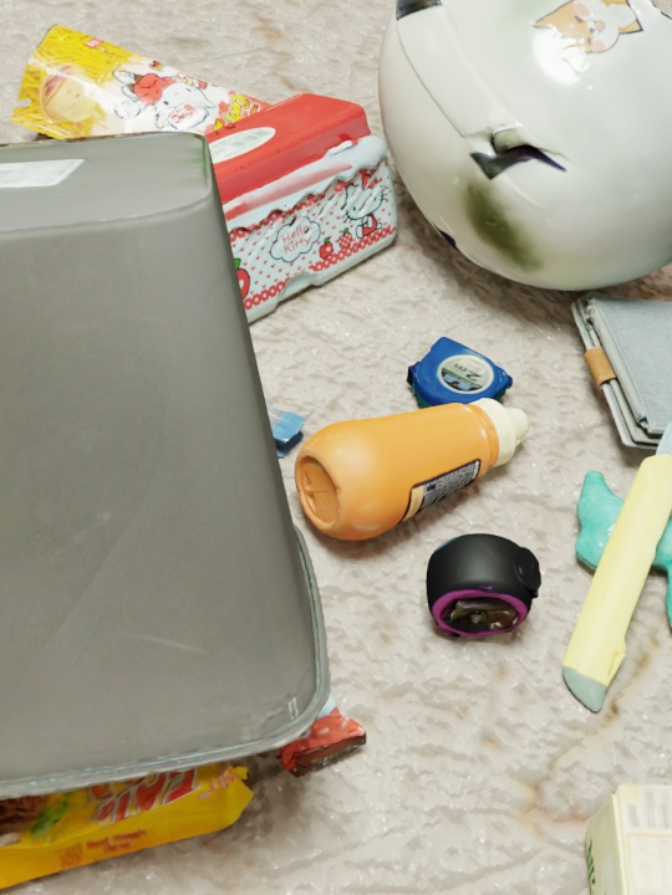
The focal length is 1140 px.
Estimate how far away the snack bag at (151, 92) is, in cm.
82.3
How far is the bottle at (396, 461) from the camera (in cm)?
65.2
